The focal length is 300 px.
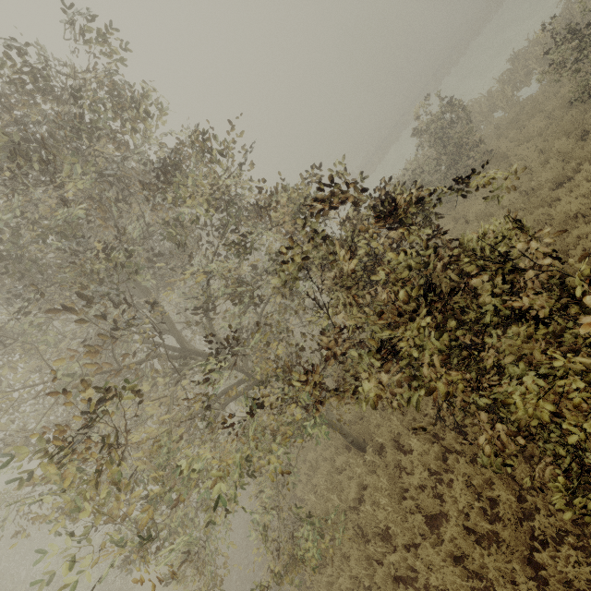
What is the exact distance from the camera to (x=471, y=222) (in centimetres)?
1208

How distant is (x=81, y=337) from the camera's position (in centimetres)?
671

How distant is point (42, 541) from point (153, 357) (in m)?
16.4

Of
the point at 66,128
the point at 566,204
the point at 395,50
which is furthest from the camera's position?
the point at 395,50

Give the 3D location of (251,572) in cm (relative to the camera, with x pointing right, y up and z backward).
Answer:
(-159, -1007, -1072)

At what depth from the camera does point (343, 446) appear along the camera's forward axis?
1063cm

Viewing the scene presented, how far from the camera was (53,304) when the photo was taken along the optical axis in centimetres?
512

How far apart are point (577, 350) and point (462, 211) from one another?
11542 mm

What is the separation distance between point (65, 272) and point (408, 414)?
8.89 m

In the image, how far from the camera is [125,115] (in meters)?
5.78

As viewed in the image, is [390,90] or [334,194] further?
[390,90]

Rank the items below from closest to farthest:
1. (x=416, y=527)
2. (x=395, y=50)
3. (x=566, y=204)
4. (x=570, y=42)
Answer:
(x=416, y=527) → (x=566, y=204) → (x=570, y=42) → (x=395, y=50)

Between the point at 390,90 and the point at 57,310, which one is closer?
the point at 57,310

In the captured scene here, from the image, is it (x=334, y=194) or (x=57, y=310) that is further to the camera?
(x=57, y=310)

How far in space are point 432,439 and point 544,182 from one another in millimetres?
9183

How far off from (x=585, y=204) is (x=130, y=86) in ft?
36.5

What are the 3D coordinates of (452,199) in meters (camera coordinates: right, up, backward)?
(7.90, 4.83, -14.92)

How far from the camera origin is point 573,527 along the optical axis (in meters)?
4.68

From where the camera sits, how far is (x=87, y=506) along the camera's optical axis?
306cm

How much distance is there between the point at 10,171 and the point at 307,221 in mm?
3588

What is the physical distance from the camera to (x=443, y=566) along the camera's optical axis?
574 centimetres

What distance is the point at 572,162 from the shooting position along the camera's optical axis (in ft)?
32.2

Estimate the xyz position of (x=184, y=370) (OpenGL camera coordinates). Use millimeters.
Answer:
(-2402, -1625, -6379)
